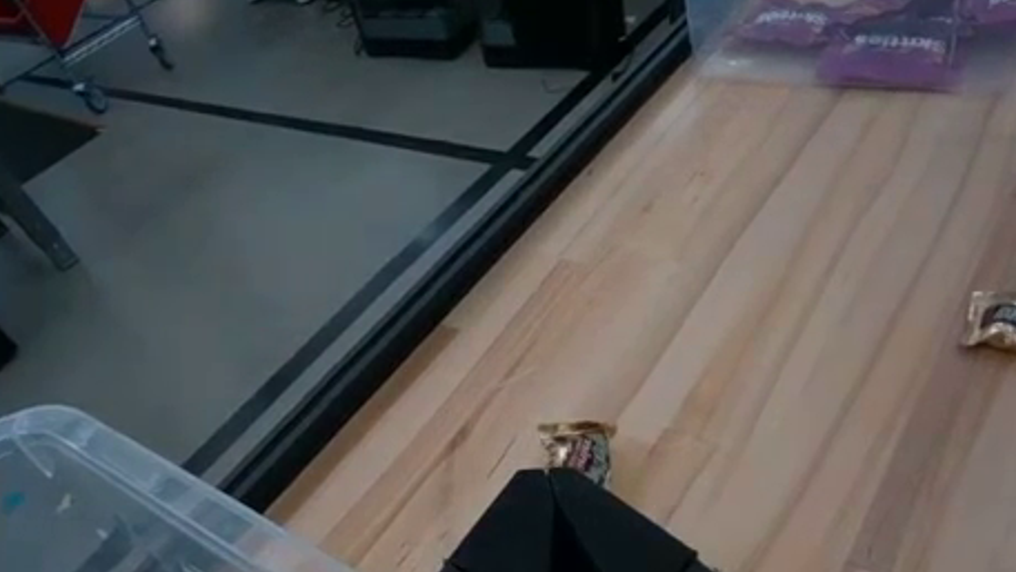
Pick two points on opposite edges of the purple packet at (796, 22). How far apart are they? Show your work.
Actual span: about 5.8 cm
Edges: (745, 16), (833, 27)
Span in pixels = sqrt((833 - 745)^2 + (27 - 16)^2) = 89 px
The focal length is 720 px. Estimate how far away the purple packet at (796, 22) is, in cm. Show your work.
Distance = focal length * actual span / span in pixels = 720 * 5.8 / 89 = 46.9 cm
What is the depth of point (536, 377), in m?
0.388
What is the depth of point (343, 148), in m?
2.490
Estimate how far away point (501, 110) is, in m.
2.394
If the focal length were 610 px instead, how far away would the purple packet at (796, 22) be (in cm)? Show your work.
Distance = focal length * actual span / span in pixels = 610 * 5.8 / 89 = 39.8 cm
